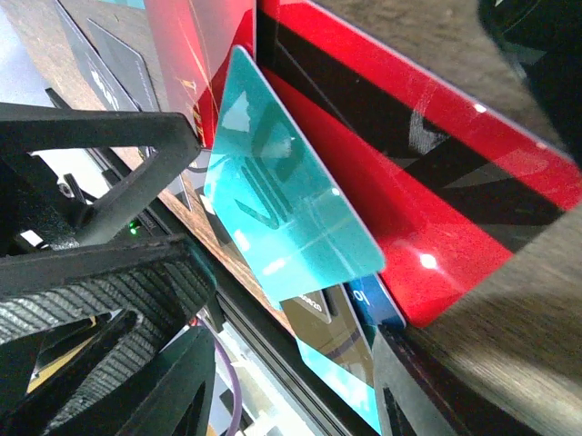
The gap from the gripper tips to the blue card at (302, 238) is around 29 millimeters.
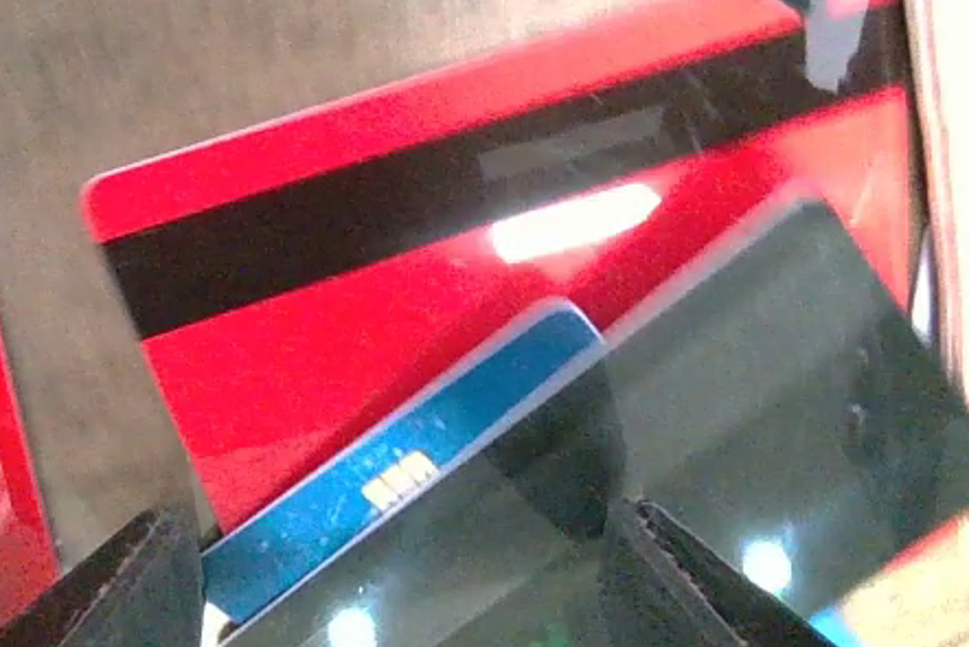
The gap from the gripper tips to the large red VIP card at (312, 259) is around 35 millimeters.
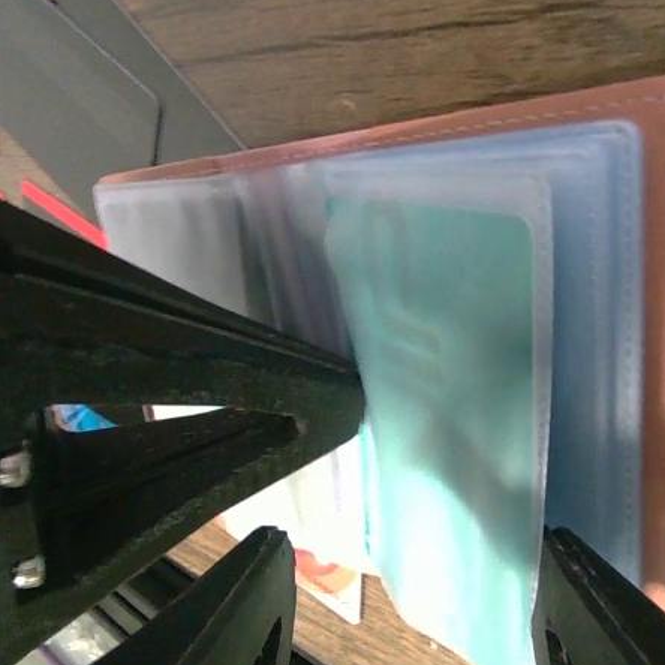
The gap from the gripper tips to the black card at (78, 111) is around 158 millimeters.
